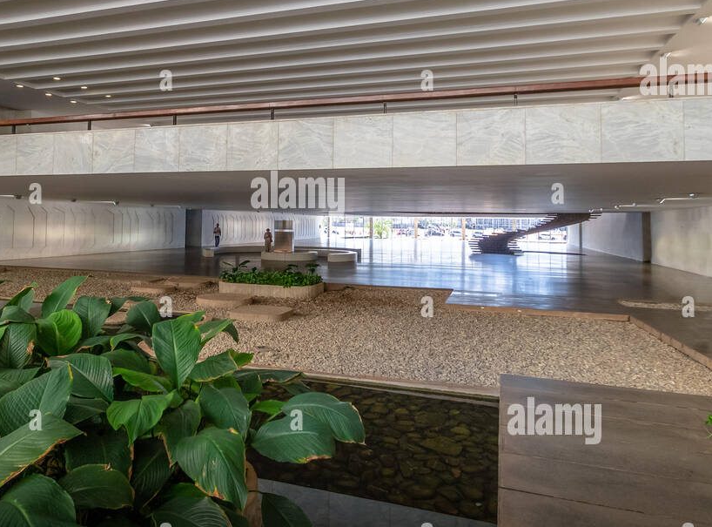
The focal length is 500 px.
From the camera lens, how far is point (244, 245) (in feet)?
99.9

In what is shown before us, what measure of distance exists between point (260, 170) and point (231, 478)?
615cm

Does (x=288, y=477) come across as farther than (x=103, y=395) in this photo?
Yes

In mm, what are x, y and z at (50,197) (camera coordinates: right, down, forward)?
(-9872, -2138, 14906)

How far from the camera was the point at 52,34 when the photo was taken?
937cm

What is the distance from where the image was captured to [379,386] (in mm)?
4557

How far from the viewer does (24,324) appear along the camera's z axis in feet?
5.73

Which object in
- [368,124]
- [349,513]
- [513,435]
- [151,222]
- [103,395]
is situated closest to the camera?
[103,395]

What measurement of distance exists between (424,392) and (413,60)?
8.88m

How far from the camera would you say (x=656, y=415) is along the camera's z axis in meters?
3.80

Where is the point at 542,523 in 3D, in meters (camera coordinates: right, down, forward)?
(0.82, 1.16, 2.44)

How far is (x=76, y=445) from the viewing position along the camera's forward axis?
1.36m

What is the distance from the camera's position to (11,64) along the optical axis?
35.1ft

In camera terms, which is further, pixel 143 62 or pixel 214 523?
pixel 143 62

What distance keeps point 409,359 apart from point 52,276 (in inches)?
387

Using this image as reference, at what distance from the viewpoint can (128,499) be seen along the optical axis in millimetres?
1192

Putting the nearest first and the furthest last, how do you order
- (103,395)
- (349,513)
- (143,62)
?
(103,395) < (349,513) < (143,62)

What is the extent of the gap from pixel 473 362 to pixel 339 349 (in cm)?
157

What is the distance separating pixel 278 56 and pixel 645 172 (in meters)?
7.80

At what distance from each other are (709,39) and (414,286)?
7289 millimetres

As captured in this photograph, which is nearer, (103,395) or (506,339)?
(103,395)

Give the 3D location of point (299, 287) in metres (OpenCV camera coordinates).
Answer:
(-1.13, 0.45, 9.61)

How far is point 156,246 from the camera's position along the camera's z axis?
2490 centimetres
